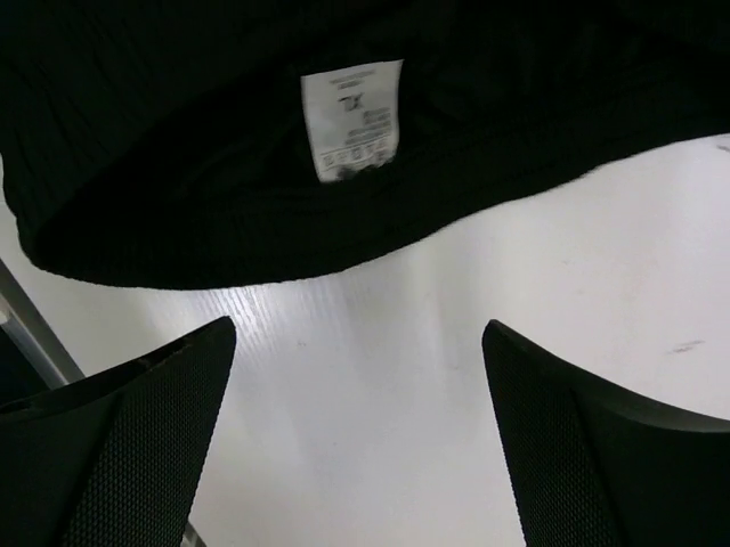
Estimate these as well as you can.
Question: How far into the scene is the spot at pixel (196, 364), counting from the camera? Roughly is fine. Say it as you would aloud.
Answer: Twelve centimetres

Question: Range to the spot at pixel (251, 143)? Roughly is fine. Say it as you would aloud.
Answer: Eighteen centimetres

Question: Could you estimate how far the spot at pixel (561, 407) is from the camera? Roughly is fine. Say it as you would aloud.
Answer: Nine centimetres

